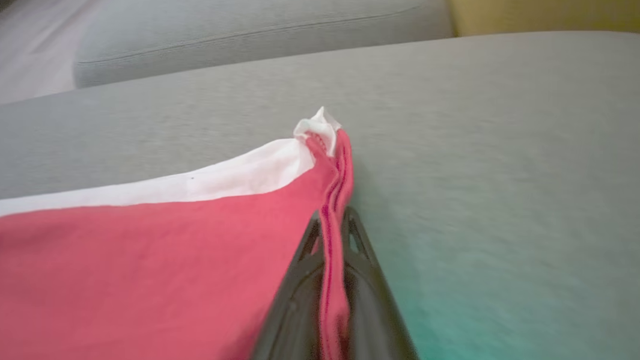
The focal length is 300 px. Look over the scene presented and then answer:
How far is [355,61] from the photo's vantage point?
0.793ft

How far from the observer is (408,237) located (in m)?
0.130

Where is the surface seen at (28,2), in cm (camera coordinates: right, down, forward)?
(-212.7, -129.7, 216.9)

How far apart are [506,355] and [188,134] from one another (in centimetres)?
21.1

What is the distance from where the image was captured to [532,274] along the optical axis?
0.110 m

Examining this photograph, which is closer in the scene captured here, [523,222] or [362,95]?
[523,222]

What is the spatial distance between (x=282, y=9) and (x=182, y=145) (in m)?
0.284

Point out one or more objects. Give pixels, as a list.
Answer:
- garment (127, 289)

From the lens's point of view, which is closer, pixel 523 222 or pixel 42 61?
pixel 523 222

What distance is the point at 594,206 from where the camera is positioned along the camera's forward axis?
0.125 metres

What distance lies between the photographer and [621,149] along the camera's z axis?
14.8cm

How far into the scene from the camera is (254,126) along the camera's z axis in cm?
20.1

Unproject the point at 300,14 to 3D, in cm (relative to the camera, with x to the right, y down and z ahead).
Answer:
(-2.5, -21.2, 39.0)

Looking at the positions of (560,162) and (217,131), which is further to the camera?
(217,131)

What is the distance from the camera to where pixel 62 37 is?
1554 millimetres

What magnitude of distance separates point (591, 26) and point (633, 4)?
37mm

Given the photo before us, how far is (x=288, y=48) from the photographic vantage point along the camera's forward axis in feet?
1.283

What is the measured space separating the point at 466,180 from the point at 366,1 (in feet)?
1.106
